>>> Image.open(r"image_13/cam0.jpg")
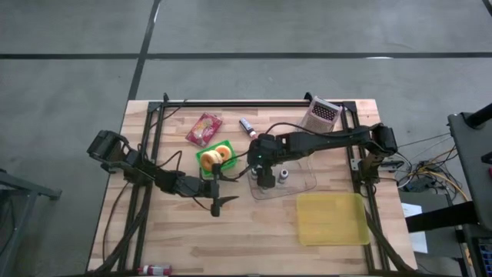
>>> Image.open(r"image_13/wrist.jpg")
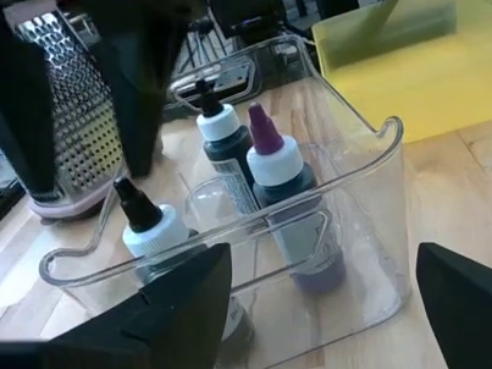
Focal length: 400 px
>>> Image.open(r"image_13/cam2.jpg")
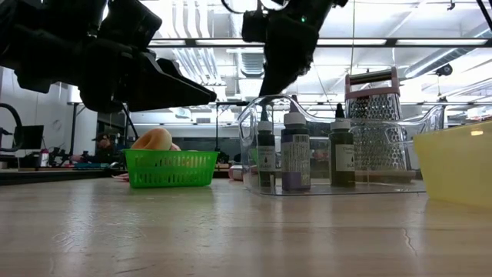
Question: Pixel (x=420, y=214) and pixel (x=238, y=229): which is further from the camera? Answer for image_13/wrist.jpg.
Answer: pixel (x=420, y=214)

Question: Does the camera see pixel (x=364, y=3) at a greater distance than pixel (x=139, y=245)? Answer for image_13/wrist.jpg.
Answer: Yes

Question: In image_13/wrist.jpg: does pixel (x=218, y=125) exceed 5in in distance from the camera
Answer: Yes

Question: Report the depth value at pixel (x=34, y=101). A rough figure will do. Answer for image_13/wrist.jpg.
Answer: 7in.

